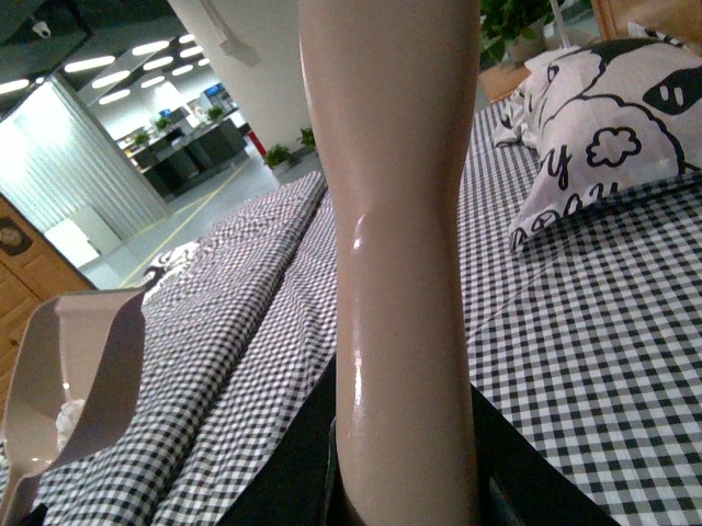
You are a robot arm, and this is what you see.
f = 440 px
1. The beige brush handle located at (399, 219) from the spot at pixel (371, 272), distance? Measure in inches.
0.4
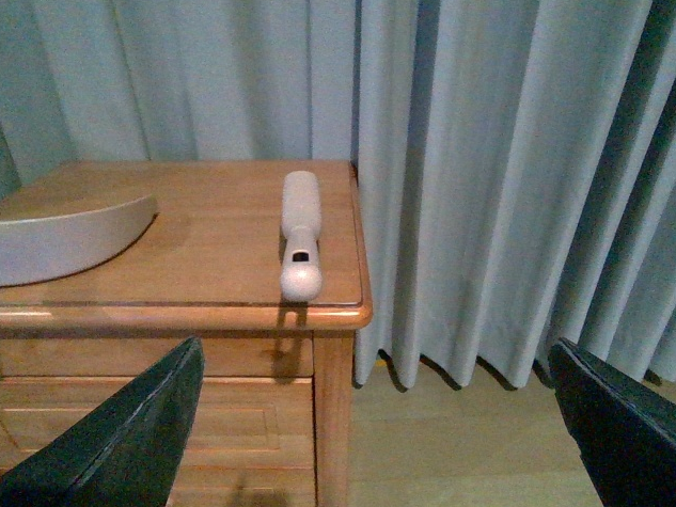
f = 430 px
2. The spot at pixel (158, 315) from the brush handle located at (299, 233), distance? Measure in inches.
6.1
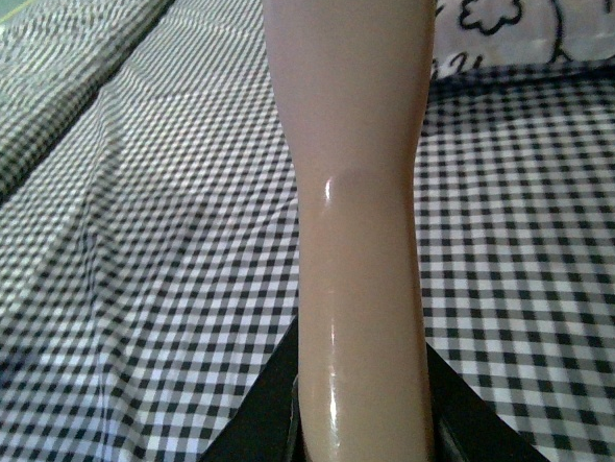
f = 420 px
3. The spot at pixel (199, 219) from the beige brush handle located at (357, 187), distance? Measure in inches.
19.3
